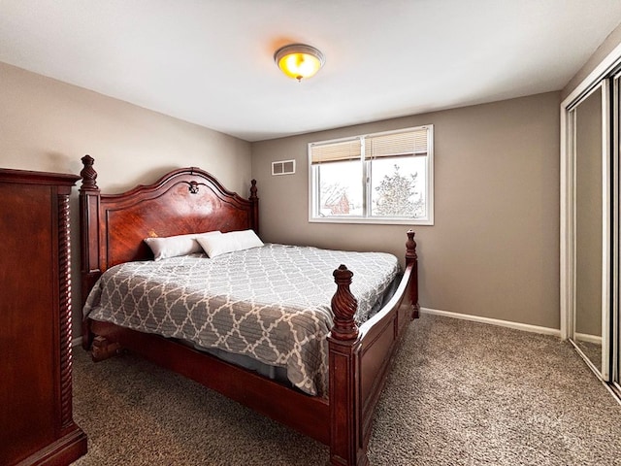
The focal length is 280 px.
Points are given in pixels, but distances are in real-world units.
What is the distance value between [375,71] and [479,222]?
6.09ft

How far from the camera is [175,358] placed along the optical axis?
1.79 meters

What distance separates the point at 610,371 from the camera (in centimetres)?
188

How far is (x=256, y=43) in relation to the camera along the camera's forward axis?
186 cm

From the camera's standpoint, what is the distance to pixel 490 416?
162 cm

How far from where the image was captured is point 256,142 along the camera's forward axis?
4.36 meters

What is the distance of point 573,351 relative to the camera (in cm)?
233

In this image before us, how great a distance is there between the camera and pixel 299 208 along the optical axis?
4.03m

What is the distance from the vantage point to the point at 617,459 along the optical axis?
4.36 feet

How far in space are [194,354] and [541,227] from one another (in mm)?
3168

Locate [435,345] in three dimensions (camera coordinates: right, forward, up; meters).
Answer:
(1.10, 2.49, -0.99)

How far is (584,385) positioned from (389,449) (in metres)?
1.51

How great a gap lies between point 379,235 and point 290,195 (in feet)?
4.68

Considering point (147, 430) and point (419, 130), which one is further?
point (419, 130)

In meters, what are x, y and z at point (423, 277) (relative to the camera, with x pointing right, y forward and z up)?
(1.30, 3.24, -0.51)

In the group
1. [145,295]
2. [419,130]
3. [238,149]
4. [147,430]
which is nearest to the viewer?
[147,430]

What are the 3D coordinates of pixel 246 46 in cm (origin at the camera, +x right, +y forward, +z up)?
(-43, 189, 126)

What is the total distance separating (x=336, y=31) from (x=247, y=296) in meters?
1.71

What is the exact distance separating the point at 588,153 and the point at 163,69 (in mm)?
3387

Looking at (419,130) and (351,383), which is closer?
(351,383)

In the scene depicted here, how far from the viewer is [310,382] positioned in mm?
1262

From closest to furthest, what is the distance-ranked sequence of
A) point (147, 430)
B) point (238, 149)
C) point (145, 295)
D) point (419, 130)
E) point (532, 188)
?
point (147, 430) → point (145, 295) → point (532, 188) → point (419, 130) → point (238, 149)

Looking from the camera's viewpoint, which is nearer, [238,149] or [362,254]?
[362,254]
